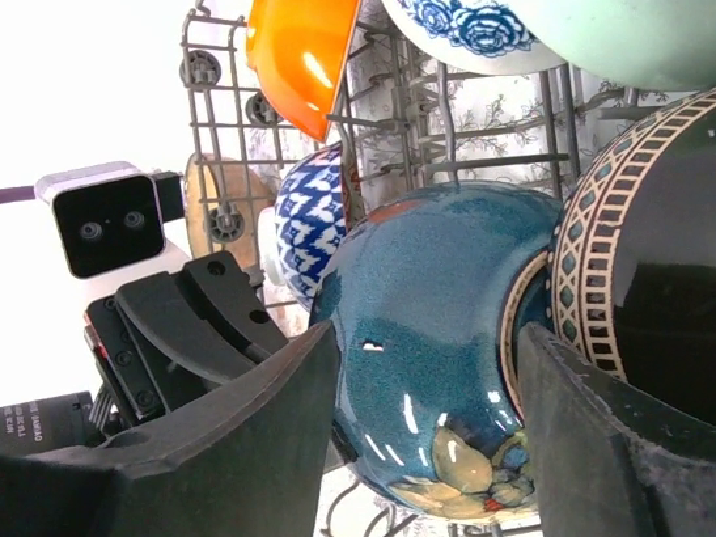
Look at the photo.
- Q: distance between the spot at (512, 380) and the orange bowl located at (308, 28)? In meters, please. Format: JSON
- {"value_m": 0.234}
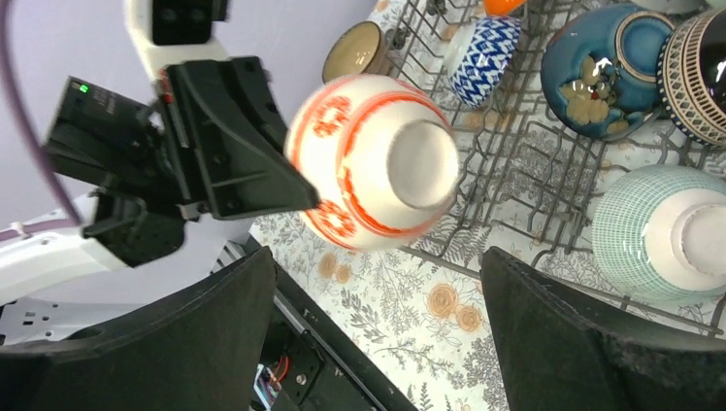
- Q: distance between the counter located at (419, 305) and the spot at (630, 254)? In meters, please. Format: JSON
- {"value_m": 0.260}
